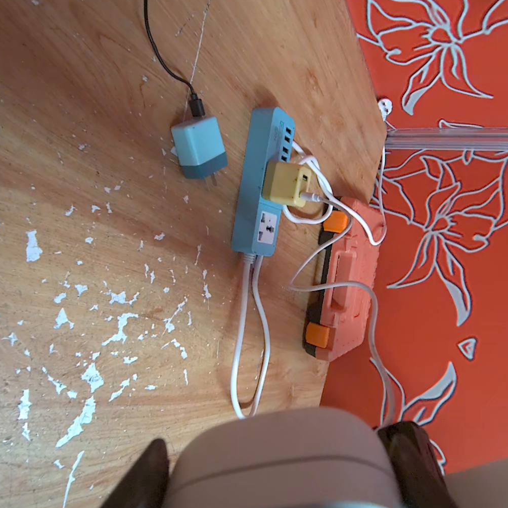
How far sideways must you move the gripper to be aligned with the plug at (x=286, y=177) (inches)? Estimate: 0.4 inches right.
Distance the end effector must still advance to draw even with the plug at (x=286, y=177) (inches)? About 12.0 inches along the axis.
